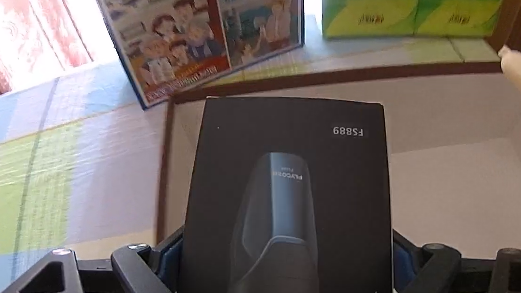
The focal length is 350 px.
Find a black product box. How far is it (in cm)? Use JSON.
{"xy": [289, 235], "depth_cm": 11.4}
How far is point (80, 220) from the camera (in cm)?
31.7
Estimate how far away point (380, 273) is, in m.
0.116
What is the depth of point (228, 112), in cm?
14.2
